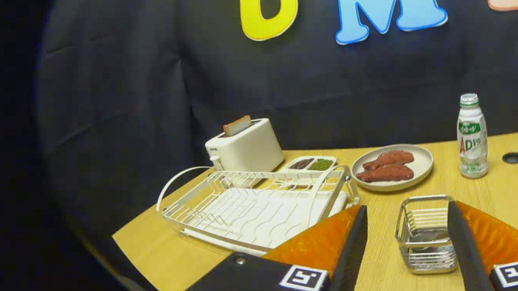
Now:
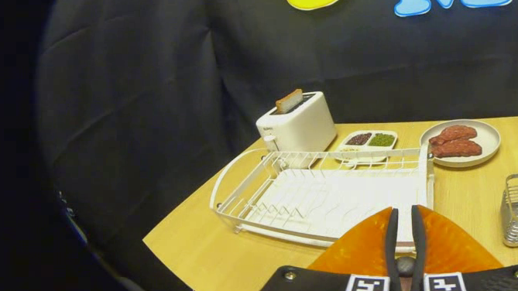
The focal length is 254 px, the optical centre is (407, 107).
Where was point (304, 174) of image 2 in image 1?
[247, 192]
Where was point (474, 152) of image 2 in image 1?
[404, 177]
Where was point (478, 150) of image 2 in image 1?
[408, 174]
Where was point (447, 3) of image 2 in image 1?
[383, 28]
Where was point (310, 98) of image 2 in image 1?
[255, 124]
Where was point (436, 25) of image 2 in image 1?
[375, 51]
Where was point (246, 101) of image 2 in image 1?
[211, 127]
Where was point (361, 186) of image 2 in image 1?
[292, 204]
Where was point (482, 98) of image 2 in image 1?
[425, 122]
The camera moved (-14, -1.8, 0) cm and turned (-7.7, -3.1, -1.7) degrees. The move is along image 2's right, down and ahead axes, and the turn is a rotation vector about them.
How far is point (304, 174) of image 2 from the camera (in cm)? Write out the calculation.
In image 1: (247, 192)
Lens distortion: too large to triangulate
Depth ≈ 57.5 cm
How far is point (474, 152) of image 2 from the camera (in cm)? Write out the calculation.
In image 1: (404, 177)
Lens distortion: too large to triangulate
Depth ≈ 57.5 cm
